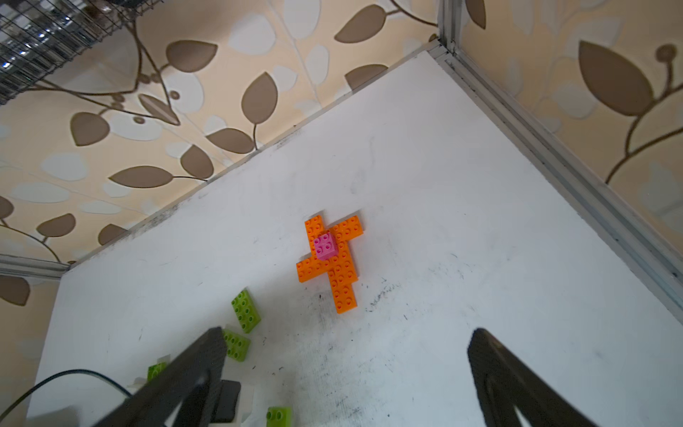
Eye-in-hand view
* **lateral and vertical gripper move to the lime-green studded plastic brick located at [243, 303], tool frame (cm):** left: 19, then down: 25
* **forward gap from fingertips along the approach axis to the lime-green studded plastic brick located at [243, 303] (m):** 0.26
